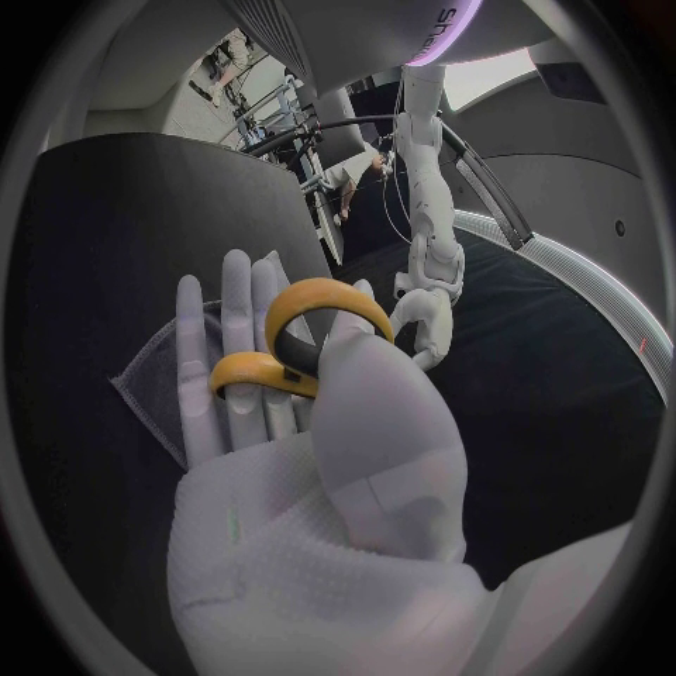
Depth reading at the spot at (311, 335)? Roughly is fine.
41 cm
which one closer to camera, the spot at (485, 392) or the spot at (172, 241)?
The spot at (172, 241)
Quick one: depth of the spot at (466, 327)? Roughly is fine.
101 cm
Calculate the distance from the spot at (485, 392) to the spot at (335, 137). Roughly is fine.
148 cm
